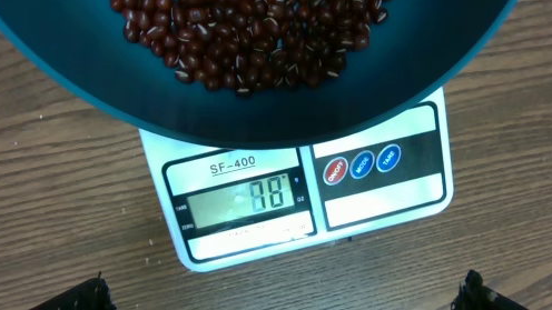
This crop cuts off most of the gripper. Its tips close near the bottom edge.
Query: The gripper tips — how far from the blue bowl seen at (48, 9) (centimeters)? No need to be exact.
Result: 11
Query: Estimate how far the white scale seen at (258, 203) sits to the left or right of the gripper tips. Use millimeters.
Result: left 16
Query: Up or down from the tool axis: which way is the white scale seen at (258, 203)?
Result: down
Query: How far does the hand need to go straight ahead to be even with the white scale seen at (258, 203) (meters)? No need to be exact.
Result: 0.09
